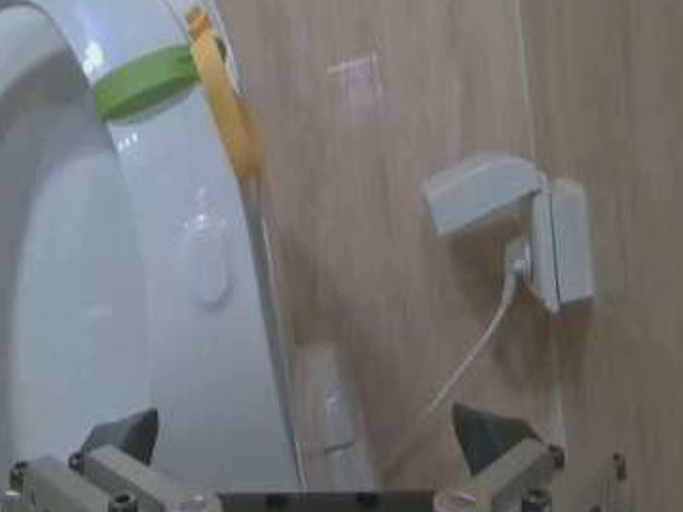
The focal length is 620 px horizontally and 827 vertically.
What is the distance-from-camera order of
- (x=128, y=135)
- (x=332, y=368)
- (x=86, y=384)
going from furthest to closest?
1. (x=332, y=368)
2. (x=86, y=384)
3. (x=128, y=135)

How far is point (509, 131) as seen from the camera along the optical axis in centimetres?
81.5

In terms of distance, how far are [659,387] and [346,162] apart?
410mm

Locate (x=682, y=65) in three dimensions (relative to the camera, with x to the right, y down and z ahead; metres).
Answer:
(0.244, -0.104, 0.468)

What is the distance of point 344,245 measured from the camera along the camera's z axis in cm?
82.5

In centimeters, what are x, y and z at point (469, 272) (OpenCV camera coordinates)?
(16.3, 1.4, 82.6)

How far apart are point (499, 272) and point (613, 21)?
31.3 cm

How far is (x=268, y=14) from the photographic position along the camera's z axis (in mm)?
804

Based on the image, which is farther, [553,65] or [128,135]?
[553,65]

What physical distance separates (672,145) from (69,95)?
49.2 centimetres

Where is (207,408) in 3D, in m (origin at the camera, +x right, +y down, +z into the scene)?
(-0.097, 0.081, 0.435)

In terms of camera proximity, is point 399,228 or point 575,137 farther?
point 399,228

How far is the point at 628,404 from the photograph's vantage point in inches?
25.21

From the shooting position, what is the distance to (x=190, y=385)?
43.3 centimetres

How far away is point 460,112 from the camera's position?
815 millimetres

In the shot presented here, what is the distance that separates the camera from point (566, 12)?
66.6 centimetres

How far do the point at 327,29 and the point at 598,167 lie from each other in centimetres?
35.9

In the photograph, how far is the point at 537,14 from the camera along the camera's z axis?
2.452ft

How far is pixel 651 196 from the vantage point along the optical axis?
53.8 cm

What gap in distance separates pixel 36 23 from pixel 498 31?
0.56 m

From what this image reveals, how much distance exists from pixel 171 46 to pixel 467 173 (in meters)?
0.37

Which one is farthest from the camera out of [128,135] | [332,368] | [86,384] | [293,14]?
[293,14]

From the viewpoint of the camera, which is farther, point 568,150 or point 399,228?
point 399,228
